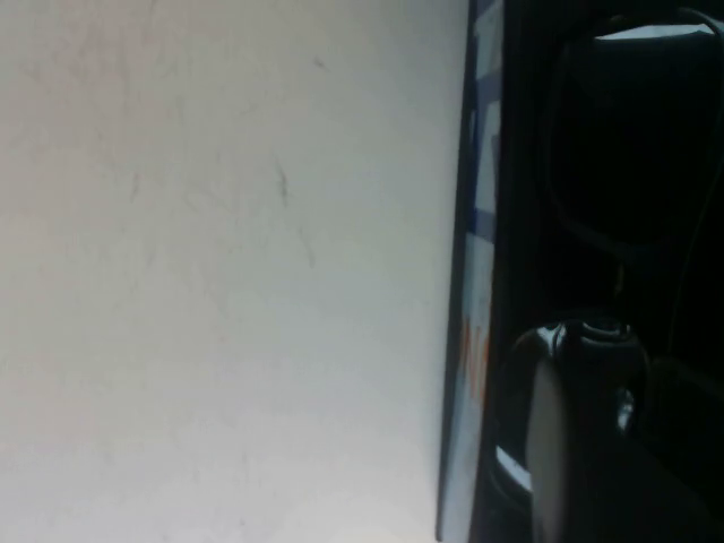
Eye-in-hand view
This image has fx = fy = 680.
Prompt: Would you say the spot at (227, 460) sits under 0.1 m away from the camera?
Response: nope

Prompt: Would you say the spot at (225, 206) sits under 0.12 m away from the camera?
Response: nope

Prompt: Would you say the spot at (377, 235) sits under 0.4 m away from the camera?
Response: yep

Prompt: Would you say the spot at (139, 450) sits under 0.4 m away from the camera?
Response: yep

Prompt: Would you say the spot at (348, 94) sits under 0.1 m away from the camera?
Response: nope

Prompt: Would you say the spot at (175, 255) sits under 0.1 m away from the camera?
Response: nope

